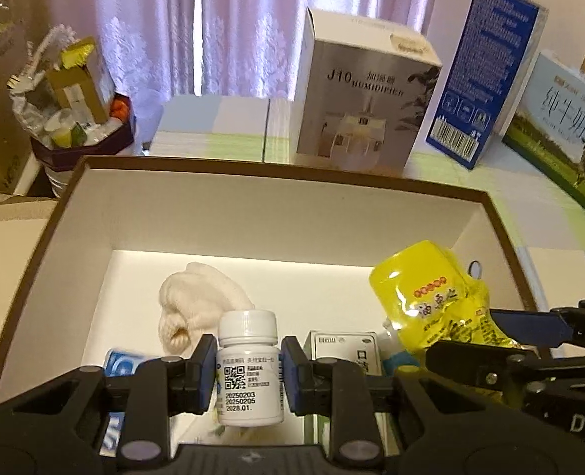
Is pixel column 411, row 118 at less than 16 centimetres from the camera? no
Depth to the spot at column 211, row 216, please. Measure in centimeters. 29.0
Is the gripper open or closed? The gripper is closed around an object.
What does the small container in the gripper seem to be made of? White plastic
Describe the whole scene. A black gripper holds a small white bottle over a white bin with a brown rim. Inside the bin are a crinkled yellow packet, a bunched pale item and some small boxes. Behind it are a humidifier box, other packaging and a light purple curtain.
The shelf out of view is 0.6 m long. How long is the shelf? 0.6 m
